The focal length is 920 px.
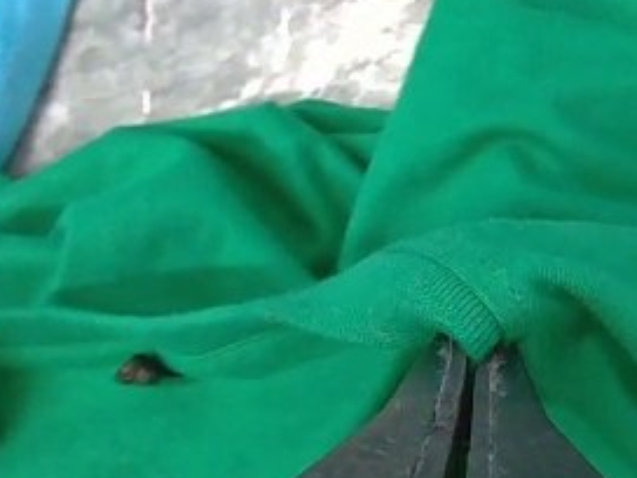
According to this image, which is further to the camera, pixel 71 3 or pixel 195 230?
pixel 71 3

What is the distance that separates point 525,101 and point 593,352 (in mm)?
102

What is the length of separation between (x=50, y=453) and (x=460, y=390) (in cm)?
17.3

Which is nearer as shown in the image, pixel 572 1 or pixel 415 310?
pixel 415 310

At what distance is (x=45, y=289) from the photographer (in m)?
0.26

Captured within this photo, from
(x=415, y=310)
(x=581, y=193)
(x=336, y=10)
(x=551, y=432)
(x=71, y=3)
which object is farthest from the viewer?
(x=71, y=3)

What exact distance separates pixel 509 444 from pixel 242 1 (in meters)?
0.24

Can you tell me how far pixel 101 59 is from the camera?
0.34 metres

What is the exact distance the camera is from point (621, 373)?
0.15 meters

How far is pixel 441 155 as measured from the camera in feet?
0.78

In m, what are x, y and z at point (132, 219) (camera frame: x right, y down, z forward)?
(-0.047, -0.005, 0.256)

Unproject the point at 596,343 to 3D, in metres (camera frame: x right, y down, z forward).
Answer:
(0.045, 0.017, 0.146)

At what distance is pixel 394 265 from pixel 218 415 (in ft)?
0.36

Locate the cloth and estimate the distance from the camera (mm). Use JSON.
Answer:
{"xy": [560, 144], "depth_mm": 221}

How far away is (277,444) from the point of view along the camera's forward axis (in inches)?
9.31

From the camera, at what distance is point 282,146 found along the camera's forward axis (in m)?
0.27

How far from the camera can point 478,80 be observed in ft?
0.80

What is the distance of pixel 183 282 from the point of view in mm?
256
